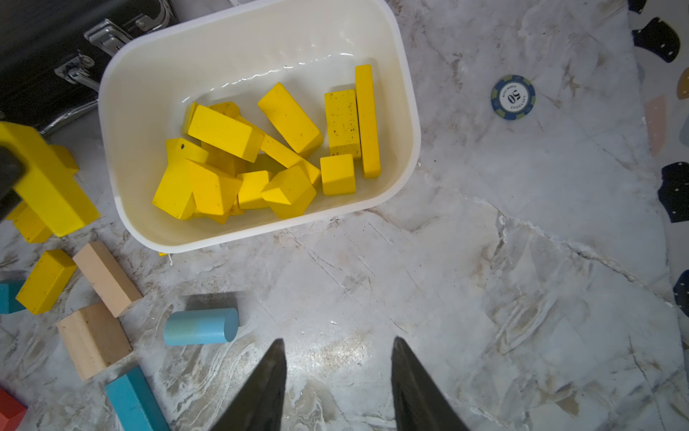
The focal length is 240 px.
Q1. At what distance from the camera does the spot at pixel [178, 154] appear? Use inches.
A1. Roughly 8.2 inches.

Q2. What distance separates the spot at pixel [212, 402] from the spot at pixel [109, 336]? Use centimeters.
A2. Roughly 12.2 centimeters.

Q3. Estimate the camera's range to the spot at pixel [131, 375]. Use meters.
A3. Roughly 0.249 meters.

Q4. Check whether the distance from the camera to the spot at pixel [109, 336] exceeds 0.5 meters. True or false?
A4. False.

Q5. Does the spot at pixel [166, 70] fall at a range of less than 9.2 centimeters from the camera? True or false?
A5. False.

